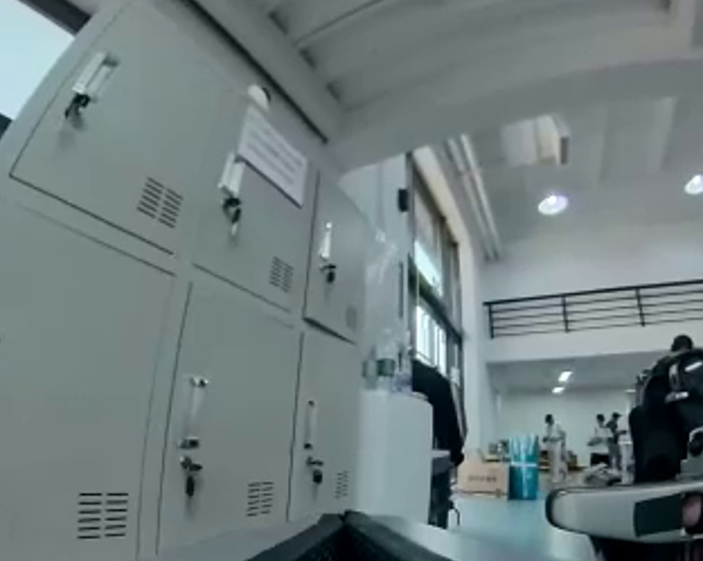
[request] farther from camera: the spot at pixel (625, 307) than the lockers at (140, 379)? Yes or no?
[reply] Yes
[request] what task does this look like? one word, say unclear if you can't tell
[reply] Unclear
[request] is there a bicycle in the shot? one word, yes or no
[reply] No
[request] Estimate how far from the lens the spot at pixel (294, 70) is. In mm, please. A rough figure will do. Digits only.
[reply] 1620
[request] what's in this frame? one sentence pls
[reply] A tilted view of grey metal lockers with keys in their locks, beside a tall window in a large white room with a railed balcony and people in the background.
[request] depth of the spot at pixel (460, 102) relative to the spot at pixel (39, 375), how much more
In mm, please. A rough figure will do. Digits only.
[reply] 1336
